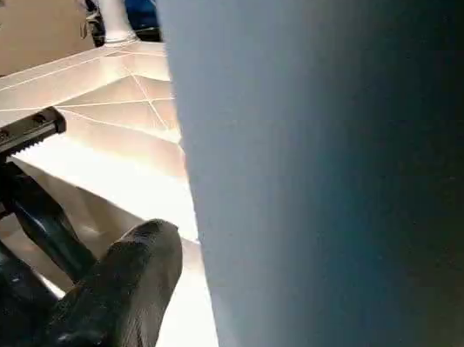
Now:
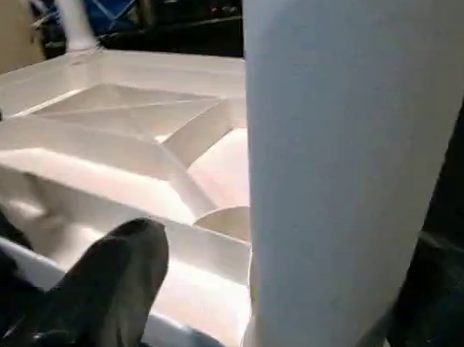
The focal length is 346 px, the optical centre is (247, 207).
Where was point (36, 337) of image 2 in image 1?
on the gripper
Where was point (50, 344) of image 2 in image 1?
on the gripper
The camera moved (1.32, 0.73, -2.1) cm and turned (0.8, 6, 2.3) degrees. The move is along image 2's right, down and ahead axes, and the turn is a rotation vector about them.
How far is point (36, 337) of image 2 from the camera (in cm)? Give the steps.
In image 1: it moves with the camera, so can't triangulate
Estimated depth ≈ 5.1 cm
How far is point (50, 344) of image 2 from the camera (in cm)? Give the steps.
In image 1: it moves with the camera, so can't triangulate
Estimated depth ≈ 5.1 cm
